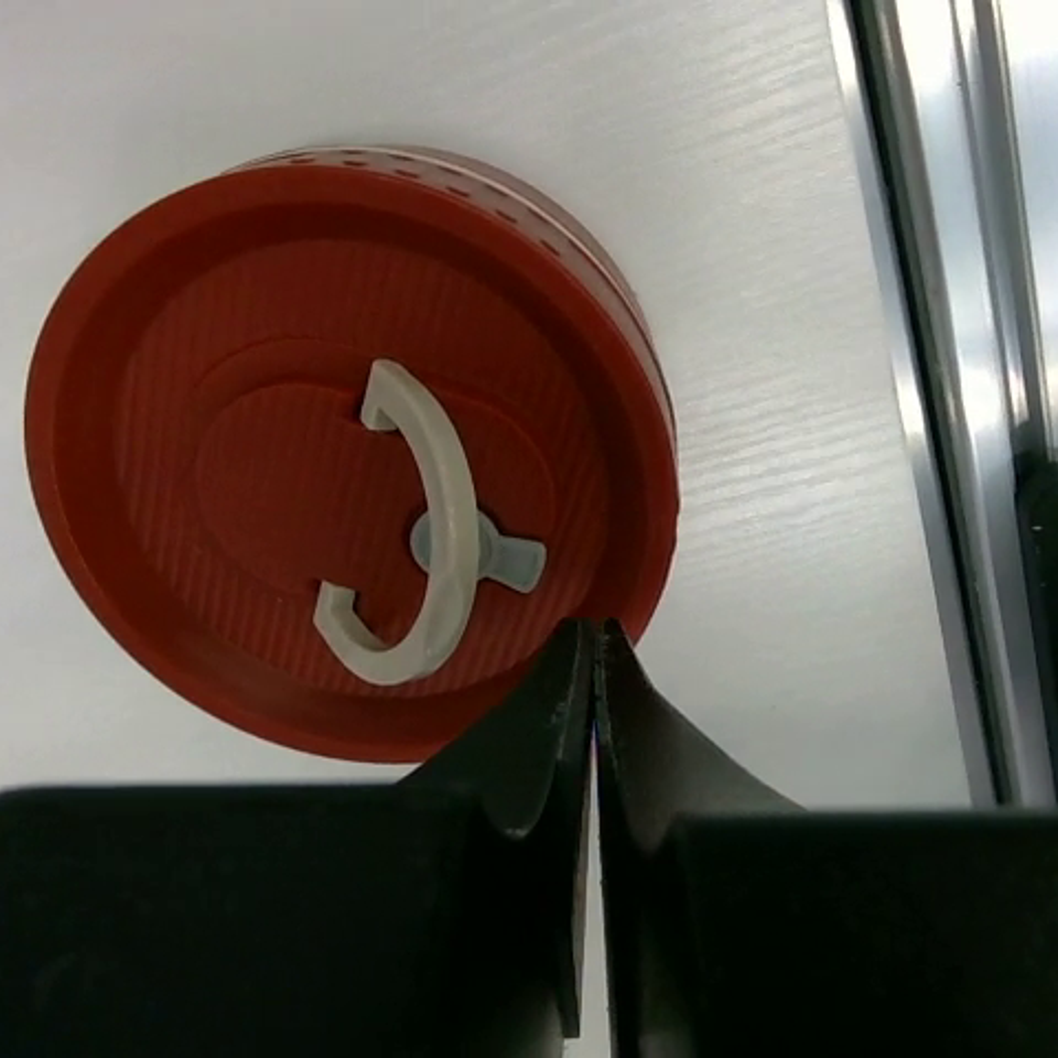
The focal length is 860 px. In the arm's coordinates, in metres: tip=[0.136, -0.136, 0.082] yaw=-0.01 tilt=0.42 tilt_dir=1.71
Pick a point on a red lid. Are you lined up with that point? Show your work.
Red lid: at (208, 472)
Where the gripper would land: (595, 600)
Gap right in the picture ~ -0.067 m
Gap up in the picture ~ 0.026 m
Picture right, in the arm's axes = (cos(yaw), sin(yaw)) = (cos(-0.01), sin(-0.01)) = (1.000, -0.010)
Picture up, in the arm's axes = (-sin(yaw), cos(yaw)) = (0.010, 1.000)
Move = gap right * picture right + gap up * picture up = -0.067 * (1.000, -0.010) + 0.026 * (0.010, 1.000) = (-0.067, 0.027) m
Target = tip + move = (0.136, -0.136) + (-0.067, 0.027) = (0.069, -0.109) m
Length of the move = sqrt((-0.067)**2 + 0.027**2) = 0.072 m
Lined up (within 0.02 m)? 0.072 >= 0.02, so no
